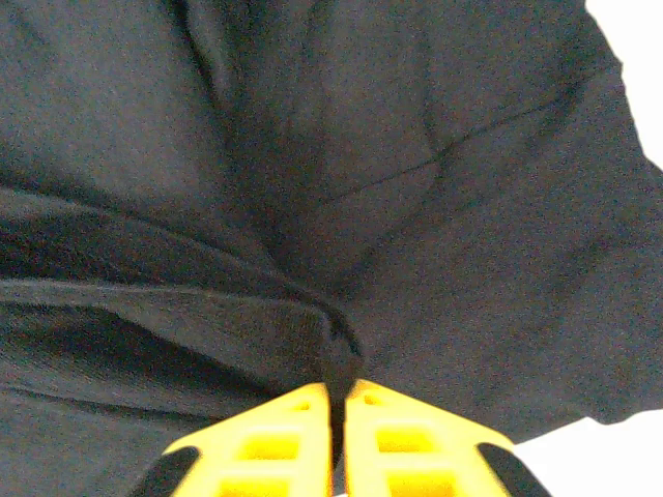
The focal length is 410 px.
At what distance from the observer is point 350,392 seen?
8.3 cm

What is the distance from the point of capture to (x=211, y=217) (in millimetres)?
119

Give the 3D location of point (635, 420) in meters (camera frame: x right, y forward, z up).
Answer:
(0.117, 0.155, -0.067)

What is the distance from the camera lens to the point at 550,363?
0.139 metres

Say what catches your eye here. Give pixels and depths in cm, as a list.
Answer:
- t-shirt (414,155): 14.1 cm

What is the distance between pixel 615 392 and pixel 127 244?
16.7 cm

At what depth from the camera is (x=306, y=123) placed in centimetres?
13.8

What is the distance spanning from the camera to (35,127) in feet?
0.369

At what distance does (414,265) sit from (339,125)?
5.5cm

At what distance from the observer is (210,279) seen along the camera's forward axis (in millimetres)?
115

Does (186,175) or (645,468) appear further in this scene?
(645,468)

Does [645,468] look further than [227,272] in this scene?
Yes

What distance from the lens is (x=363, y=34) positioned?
134mm

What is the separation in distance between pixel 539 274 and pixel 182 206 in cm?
12.1

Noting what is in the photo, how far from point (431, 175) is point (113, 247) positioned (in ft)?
0.341

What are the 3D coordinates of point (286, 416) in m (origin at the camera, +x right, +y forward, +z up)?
(-0.009, 0.074, -0.031)

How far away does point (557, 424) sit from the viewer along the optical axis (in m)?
0.148
